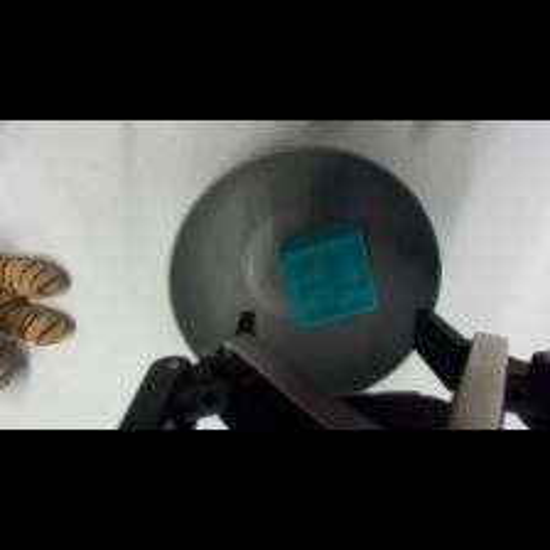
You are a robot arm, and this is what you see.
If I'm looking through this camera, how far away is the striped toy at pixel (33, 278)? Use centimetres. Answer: 22.2 centimetres.
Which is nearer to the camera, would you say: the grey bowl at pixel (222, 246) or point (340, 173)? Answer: Point (340, 173).
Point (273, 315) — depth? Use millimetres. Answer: 246 millimetres.
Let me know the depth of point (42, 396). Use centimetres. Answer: 27.4 centimetres.
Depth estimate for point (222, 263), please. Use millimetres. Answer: 225 millimetres.
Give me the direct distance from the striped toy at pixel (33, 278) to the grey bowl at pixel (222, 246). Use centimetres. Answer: 14.4 centimetres.
